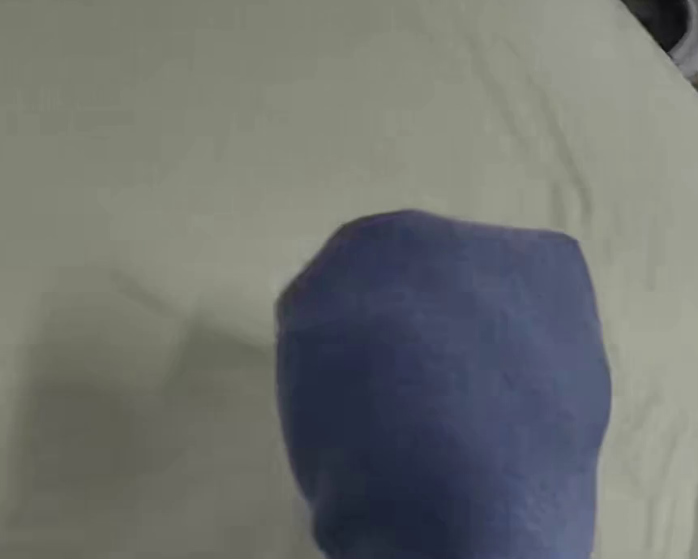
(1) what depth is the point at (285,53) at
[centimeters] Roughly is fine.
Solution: 27 centimeters
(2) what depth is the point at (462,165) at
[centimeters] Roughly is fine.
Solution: 32 centimeters
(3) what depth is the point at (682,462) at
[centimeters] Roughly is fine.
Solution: 38 centimeters
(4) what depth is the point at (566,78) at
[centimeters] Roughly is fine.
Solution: 47 centimeters
